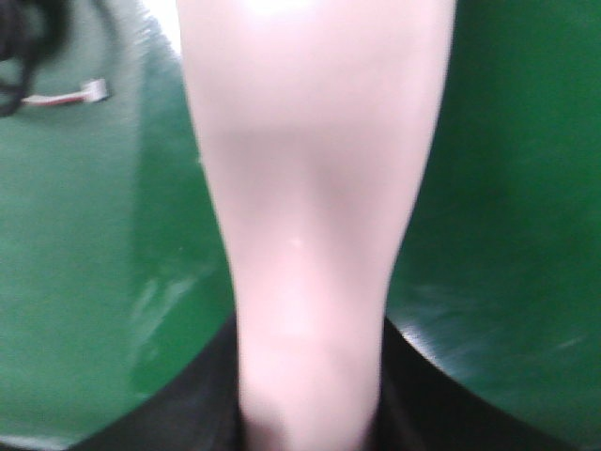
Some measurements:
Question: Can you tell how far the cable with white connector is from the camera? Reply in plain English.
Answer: The camera is separated from the cable with white connector by 16.3 centimetres.

